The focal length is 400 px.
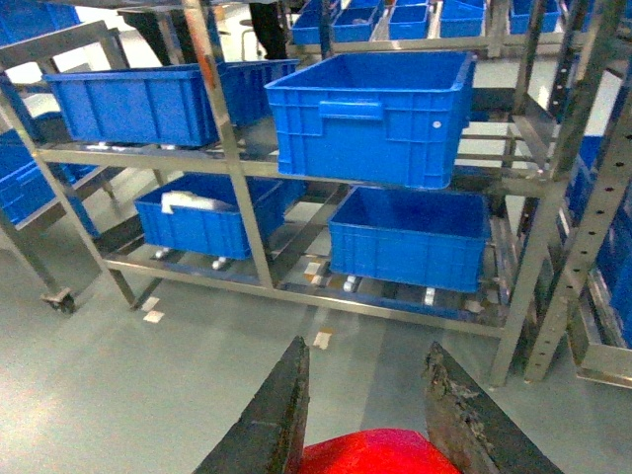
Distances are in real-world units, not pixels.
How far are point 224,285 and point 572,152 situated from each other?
94.9cm

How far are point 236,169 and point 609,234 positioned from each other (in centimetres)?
88.3

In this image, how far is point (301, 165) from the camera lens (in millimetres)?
733

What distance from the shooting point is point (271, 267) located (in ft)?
3.657

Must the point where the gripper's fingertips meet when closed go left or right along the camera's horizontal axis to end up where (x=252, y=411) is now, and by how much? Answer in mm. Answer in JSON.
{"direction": "left", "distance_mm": 22}

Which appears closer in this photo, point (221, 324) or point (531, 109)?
point (531, 109)

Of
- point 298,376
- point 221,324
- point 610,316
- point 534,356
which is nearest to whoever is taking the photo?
point 298,376

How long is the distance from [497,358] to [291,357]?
107.6 cm

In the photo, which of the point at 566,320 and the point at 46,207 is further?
the point at 46,207

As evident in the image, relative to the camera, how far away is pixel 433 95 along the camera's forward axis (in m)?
0.585

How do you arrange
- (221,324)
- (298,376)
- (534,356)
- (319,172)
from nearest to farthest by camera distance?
(298,376)
(319,172)
(534,356)
(221,324)

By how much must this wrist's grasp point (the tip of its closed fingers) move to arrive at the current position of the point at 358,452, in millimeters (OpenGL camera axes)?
(-1, -19, 20)

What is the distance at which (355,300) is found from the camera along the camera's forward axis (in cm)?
108.7

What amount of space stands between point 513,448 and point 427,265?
1.026m

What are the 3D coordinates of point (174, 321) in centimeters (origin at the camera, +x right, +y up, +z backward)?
(-53.8, -27.5, -145.8)

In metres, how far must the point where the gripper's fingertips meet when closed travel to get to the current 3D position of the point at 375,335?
1.253

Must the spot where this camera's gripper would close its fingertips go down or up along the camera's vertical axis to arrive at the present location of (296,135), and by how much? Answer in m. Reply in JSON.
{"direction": "up", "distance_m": 0.220}

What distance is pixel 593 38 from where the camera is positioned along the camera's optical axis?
0.576 m

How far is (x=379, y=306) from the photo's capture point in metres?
1.059

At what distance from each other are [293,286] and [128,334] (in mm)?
704

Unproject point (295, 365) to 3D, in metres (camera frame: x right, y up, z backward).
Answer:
(-0.005, -0.026, -0.085)

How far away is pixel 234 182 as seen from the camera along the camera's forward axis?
93.5cm

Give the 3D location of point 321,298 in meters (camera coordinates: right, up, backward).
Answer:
(0.003, -0.146, -1.110)

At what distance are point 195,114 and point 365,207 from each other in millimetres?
659

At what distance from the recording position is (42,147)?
1.098 m

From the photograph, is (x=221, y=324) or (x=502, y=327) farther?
(x=221, y=324)

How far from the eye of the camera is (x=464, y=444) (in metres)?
0.073
